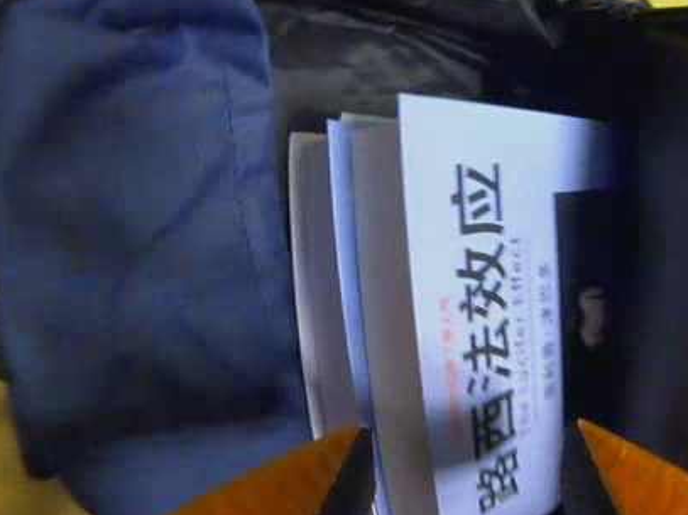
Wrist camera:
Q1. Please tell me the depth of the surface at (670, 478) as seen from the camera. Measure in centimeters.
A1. approx. 9.4 cm

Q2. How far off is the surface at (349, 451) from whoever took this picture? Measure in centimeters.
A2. approx. 12.6 cm

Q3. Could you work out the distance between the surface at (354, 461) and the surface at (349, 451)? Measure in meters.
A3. approx. 0.005 m

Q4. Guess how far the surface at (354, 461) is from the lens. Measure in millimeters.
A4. approx. 121 mm

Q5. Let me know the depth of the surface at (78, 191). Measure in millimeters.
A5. approx. 145 mm

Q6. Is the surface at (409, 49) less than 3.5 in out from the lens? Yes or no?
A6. no

